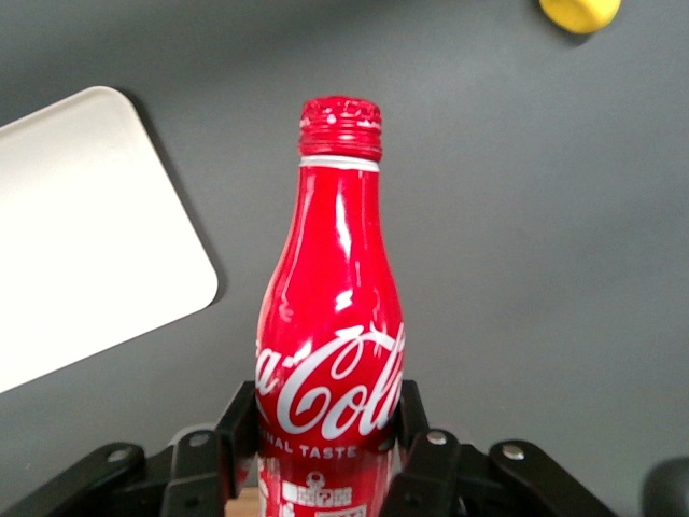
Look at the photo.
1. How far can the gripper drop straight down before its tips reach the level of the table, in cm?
34.3
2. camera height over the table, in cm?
48.5
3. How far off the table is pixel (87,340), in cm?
0.0
